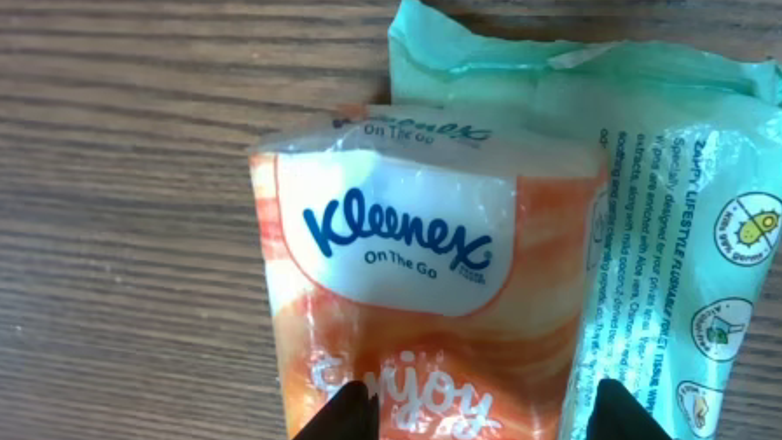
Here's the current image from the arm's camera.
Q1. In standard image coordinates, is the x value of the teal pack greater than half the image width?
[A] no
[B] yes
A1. B

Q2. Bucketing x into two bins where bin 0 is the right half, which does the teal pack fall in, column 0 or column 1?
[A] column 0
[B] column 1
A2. A

